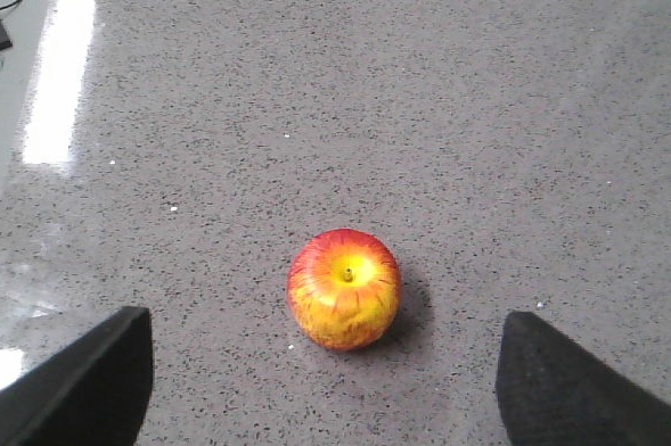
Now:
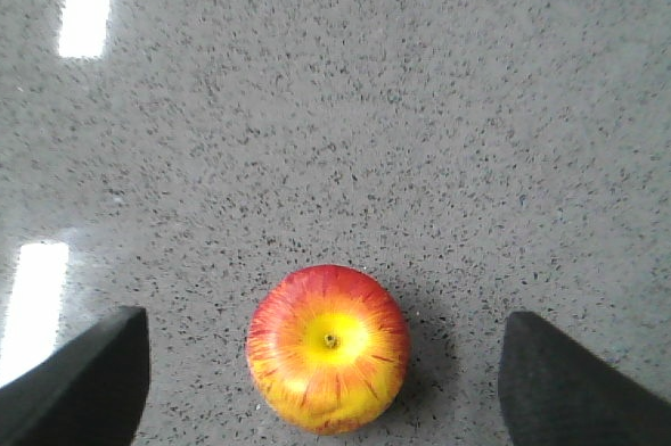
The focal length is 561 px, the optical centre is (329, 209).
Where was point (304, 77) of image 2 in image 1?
[307, 123]
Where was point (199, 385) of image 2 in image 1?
[245, 334]
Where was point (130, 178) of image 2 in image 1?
[182, 193]
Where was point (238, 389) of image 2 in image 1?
[275, 335]
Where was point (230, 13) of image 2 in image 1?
[249, 80]
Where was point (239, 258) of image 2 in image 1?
[269, 246]
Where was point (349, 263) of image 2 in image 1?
hidden
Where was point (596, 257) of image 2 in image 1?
[523, 236]
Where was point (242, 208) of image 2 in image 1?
[268, 212]
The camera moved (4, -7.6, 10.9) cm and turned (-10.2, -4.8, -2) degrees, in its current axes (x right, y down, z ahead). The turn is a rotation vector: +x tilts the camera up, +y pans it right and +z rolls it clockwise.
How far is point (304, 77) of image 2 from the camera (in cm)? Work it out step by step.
In image 1: (307, 123)
Lens distortion: small
Corrected for the turn = (307, 123) rotated by (10.2, 4.8, 2) degrees = (359, 17)
Disparity in y = 17 - 77 = -60 px
Pixels from centre = 17 - 209 = -192 px
Depth = (focal length × move down - pixels from centre × move ahead) / disparity = (561 × (-7.6) - (-192) × 10.9) / (-60) = (-4263.6 - (-2092.8)) / (-60) = -2170.8 / (-60) = 36.2 cm
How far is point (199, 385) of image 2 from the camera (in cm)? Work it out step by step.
In image 1: (245, 334)
Lens distortion: small
Corrected for the turn = (245, 334) rotated by (10.2, 4.8, 2) degrees = (292, 229)
Disparity in y = 229 - 385 = -156 px
Pixels from centre = 229 - 209 = 20 px
Depth = (focal length × move down - pixels from centre × move ahead) / disparity = (561 × (-7.6) - 20 × 10.9) / (-156) = (-4263.6 - 218) / (-156) = -4481.6 / (-156) = 28.7 cm
